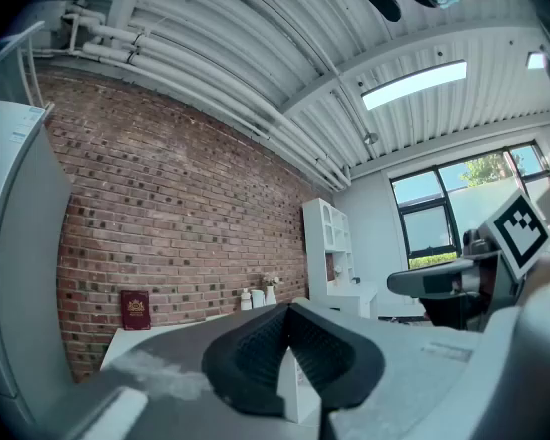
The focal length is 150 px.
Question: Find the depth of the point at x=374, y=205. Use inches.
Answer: The range from the camera to the point at x=374, y=205 is 91.1 inches.

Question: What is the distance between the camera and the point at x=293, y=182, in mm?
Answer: The camera is separated from the point at x=293, y=182 by 2017 millimeters.

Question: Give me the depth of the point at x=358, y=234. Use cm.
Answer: In camera coordinates, the point at x=358, y=234 has a depth of 237.0 centimeters.

